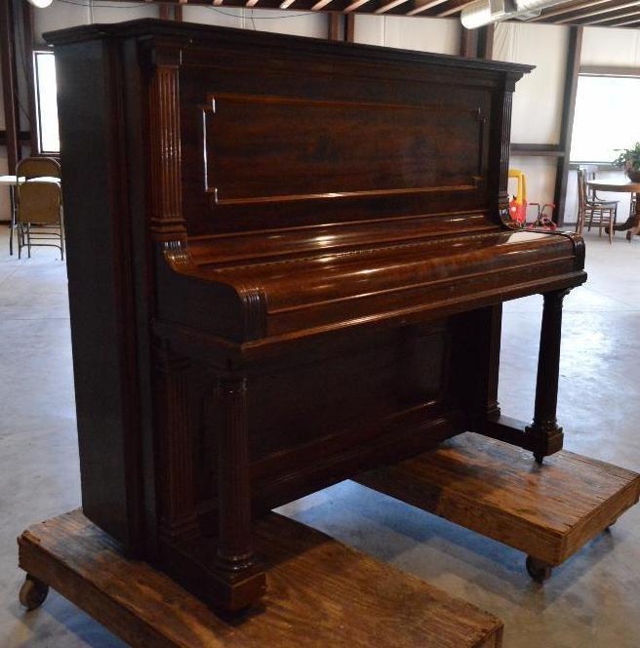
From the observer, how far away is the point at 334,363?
2.23 m

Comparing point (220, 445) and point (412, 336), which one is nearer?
point (220, 445)

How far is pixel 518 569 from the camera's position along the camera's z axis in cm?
226

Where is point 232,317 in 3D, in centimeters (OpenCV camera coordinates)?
(-16, -1, 145)

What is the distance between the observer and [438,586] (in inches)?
85.3

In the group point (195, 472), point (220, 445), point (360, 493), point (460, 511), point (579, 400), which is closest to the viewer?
point (220, 445)

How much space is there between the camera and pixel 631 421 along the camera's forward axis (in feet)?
11.2

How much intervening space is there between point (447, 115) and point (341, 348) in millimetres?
774

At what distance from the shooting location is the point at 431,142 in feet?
7.55

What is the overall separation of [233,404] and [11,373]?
2715mm

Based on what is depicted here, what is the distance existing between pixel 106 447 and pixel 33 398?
6.12ft

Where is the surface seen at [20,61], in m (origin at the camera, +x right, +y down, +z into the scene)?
(-3.49, -3.05, 9.04)

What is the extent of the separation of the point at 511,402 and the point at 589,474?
46.7 inches

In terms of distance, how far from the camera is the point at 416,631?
5.45ft

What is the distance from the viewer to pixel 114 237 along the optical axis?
1.68 m

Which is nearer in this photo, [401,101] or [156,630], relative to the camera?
[156,630]

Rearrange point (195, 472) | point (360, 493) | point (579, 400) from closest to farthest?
point (195, 472), point (360, 493), point (579, 400)

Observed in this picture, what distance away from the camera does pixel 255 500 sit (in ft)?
6.82

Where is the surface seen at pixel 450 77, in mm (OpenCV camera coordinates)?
(382, -722, 2273)

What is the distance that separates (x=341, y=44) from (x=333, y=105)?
0.15 meters

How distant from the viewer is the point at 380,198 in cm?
215

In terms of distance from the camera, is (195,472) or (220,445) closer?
(220,445)

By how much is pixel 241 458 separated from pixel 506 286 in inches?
35.0
